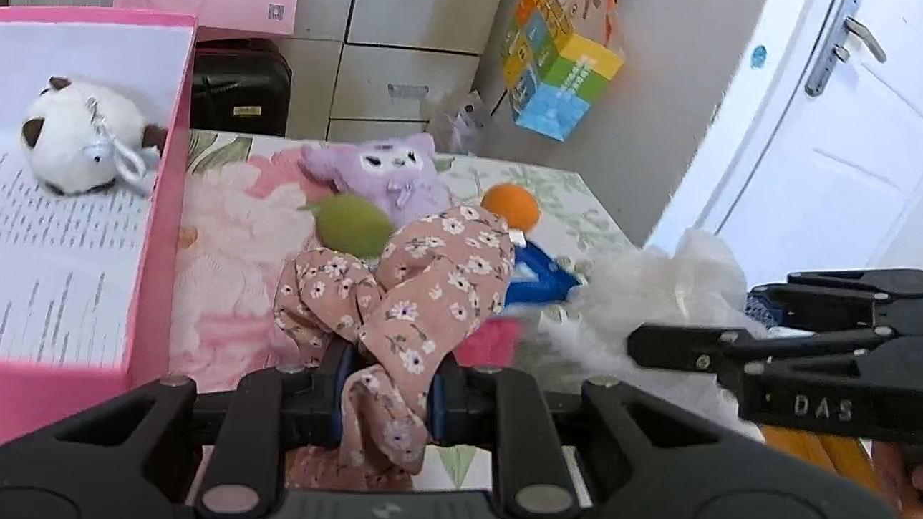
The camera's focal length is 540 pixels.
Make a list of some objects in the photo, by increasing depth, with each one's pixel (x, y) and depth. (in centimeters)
- clear plastic bag: [703, 283]; 19.2 cm
- white plush toy: [78, 137]; 28.5 cm
- green fruit: [351, 224]; 32.7 cm
- purple plush toy: [400, 177]; 37.1 cm
- orange fruit: [512, 202]; 38.5 cm
- black case: [240, 86]; 83.5 cm
- clear plastic bag: [465, 124]; 121.2 cm

